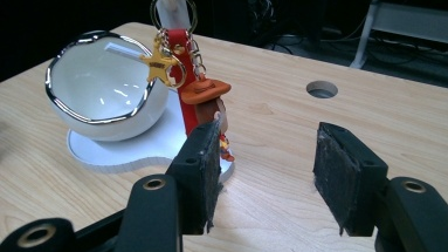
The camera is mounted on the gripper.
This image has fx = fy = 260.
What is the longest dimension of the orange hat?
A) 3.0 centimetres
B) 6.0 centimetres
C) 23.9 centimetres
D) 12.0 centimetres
A
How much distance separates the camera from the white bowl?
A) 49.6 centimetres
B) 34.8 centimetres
B
